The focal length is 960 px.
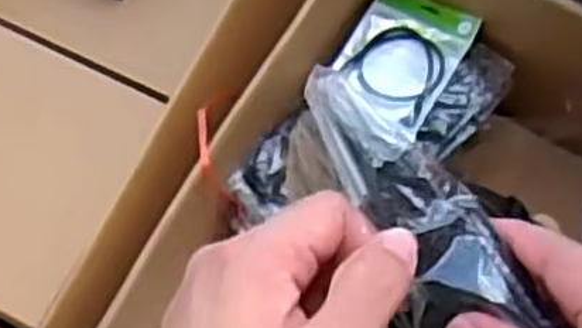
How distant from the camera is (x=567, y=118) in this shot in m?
1.082

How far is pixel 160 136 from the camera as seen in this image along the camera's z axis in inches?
35.45

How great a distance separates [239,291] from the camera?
302 mm

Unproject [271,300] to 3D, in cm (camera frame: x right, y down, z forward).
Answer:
(-0.6, 4.2, 30.0)

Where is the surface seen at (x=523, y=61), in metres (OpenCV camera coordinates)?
(0.264, -0.116, 1.072)

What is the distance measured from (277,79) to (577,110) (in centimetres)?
36.2

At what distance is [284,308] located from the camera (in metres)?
0.300

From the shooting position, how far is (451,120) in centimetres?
101.8

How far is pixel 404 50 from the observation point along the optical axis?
1032 mm

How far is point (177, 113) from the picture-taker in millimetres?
902

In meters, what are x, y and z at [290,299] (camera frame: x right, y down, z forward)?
(0.000, 0.043, 0.304)

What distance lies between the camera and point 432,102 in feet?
3.315

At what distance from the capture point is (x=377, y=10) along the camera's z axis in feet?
3.447

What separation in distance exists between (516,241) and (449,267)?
2.7cm
